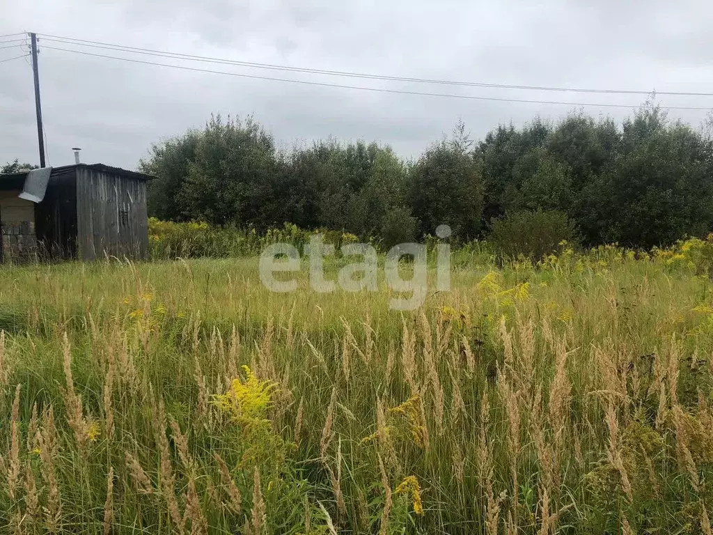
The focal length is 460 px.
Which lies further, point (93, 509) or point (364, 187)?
point (364, 187)

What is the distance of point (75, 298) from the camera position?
366 centimetres

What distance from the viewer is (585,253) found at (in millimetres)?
8633

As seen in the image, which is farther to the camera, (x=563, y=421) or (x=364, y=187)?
(x=364, y=187)

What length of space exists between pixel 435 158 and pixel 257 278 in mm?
14050

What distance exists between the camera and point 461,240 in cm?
1703

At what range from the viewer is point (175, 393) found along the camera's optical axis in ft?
6.67

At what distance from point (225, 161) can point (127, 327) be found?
1717 cm

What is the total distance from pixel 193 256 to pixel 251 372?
36.4ft

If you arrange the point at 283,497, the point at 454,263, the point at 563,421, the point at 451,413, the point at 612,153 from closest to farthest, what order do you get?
1. the point at 283,497
2. the point at 563,421
3. the point at 451,413
4. the point at 454,263
5. the point at 612,153

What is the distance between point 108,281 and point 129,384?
3.43 meters

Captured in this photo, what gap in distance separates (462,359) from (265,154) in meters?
17.6

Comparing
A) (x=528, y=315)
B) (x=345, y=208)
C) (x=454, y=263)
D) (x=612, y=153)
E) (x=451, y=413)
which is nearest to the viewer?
(x=451, y=413)

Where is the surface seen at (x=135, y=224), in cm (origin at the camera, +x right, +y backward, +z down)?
(-570, -1180, -110)

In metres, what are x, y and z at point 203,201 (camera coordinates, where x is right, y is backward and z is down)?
(-6.35, -19.02, -2.73)

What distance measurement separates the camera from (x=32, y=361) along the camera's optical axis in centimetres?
226

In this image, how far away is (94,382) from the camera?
82.3 inches

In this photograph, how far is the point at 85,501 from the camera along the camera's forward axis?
137cm

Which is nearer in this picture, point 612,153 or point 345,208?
point 345,208

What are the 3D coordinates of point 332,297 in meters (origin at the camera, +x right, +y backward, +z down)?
(-0.20, -3.88, 0.26)

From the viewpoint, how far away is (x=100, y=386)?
2014 mm

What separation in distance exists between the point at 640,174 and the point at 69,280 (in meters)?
17.9

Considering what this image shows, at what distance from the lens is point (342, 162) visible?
22.0 m
